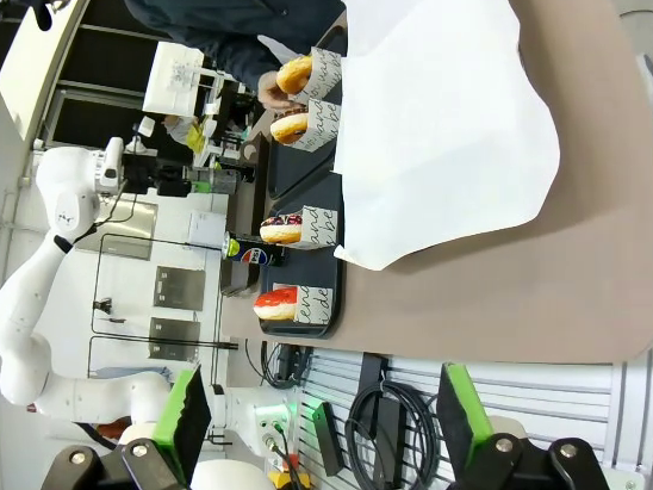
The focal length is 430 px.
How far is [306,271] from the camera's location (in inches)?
27.21

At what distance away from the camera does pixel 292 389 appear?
3.346 ft

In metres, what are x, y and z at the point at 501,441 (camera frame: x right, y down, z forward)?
(0.042, 0.047, 0.090)

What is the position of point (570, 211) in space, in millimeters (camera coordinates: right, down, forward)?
(182, -25, 286)

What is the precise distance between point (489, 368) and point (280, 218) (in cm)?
36.3

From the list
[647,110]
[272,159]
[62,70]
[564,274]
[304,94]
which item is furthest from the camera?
[62,70]

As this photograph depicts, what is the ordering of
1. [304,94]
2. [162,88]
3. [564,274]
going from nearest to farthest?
[564,274]
[304,94]
[162,88]

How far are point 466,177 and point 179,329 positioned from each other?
134.17 inches

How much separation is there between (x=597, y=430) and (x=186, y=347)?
3450 millimetres

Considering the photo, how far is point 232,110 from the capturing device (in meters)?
2.733

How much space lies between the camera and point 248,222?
103.5cm

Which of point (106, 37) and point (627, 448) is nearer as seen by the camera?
point (627, 448)

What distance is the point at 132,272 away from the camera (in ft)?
10.728

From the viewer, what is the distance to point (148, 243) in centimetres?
334.8

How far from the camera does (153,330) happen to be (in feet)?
10.803

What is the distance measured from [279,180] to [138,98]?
339.1cm

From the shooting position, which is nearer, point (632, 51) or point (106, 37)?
point (632, 51)

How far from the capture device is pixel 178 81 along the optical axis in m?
2.482

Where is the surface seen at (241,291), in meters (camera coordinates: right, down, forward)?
(-0.205, 0.112, 1.025)

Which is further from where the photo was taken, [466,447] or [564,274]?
[564,274]

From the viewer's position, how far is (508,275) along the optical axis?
337mm

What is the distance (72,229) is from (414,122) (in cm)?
64.7

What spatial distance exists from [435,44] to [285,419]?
90.4 cm
